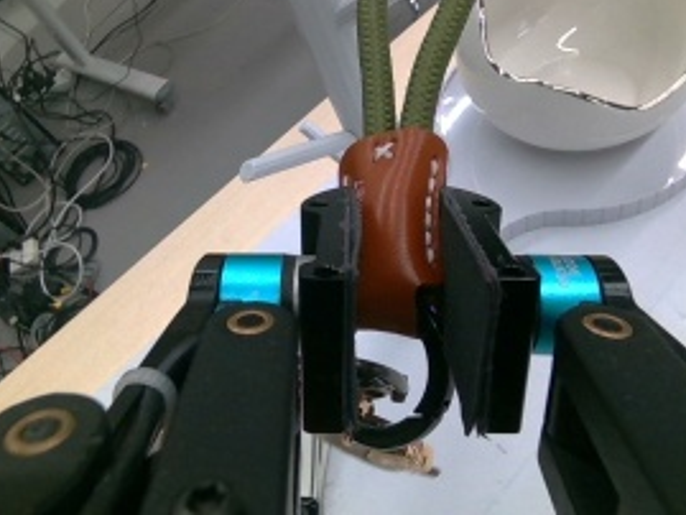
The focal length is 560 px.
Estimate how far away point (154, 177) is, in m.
1.415
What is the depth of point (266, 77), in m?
1.510
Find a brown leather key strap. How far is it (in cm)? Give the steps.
Location: (396, 161)
Edges: (387, 329), (395, 130)
Size in pixels = sqrt((395 - 387)**2 + (329 - 130)**2) = 199 px
Physical size ~ 3.3 cm
Distance from the camera = focal length * physical size / size in pixels = 560 * 3.3 / 199 = 9.3 cm
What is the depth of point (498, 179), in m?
0.332
